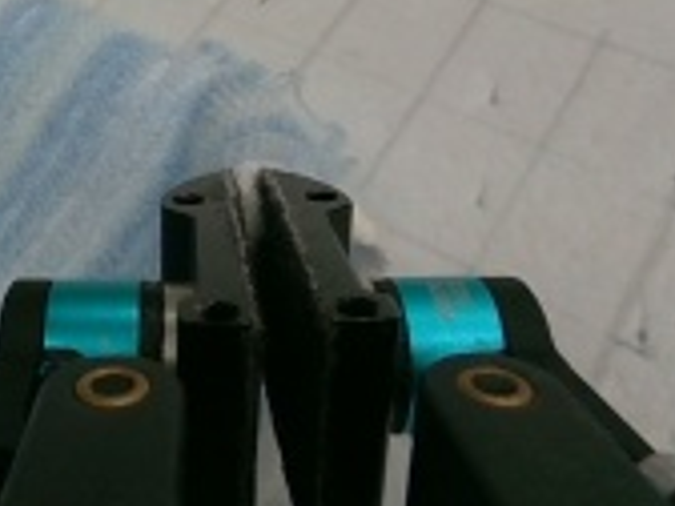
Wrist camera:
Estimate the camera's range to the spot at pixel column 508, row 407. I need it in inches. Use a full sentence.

Looking through the camera, the spot at pixel column 508, row 407 is about 2.7 inches away.

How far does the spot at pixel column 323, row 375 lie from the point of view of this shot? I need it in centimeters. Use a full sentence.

The distance from the camera to the spot at pixel column 323, row 375 is 7.9 centimeters.

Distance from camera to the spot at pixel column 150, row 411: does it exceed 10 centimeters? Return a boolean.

false

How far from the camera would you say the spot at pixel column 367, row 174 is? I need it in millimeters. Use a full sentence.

Measured from the camera, the spot at pixel column 367, row 174 is 136 millimeters away.

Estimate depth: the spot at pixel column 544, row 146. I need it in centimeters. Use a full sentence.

The depth of the spot at pixel column 544, row 146 is 14.0 centimeters.

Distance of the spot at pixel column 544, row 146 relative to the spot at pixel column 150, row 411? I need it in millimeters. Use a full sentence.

The distance from the spot at pixel column 150, row 411 to the spot at pixel column 544, row 146 is 92 millimeters.

